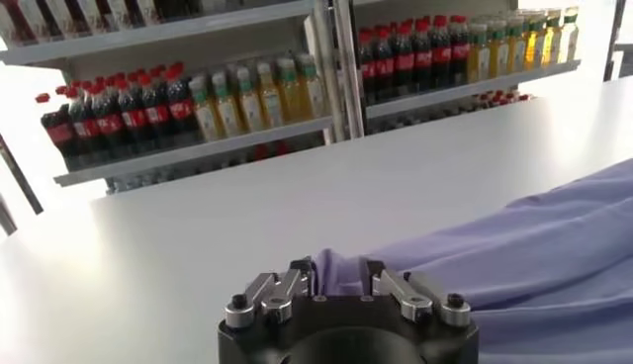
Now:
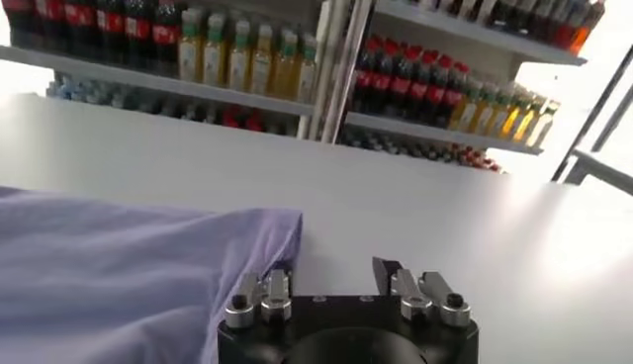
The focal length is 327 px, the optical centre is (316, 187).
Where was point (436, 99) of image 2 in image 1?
[445, 59]
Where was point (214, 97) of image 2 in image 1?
[240, 145]
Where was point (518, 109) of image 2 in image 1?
[534, 32]
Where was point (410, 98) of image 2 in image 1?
[419, 69]
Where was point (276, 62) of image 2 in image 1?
[283, 91]
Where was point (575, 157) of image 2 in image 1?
[619, 52]
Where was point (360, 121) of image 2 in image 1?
[380, 111]
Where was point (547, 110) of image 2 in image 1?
[566, 19]
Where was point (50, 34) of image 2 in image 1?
[93, 149]
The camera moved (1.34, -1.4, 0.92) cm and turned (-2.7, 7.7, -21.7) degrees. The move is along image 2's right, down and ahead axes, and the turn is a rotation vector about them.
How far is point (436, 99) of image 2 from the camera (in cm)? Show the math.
In image 1: (445, 59)
Lens distortion: small
With the camera's turn undone = (445, 59) rotated by (2.7, -7.7, 21.7) degrees = (438, 96)
Parallax in y = 96 - 99 = -3 px, too small to triangulate
Depth ≈ 115.6 cm
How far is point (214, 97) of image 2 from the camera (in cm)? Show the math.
In image 1: (240, 145)
Lens distortion: small
With the camera's turn undone = (240, 145) rotated by (2.7, -7.7, 21.7) degrees = (217, 93)
Parallax in y = 93 - 97 = -4 px, too small to triangulate
Depth ≈ 100.4 cm
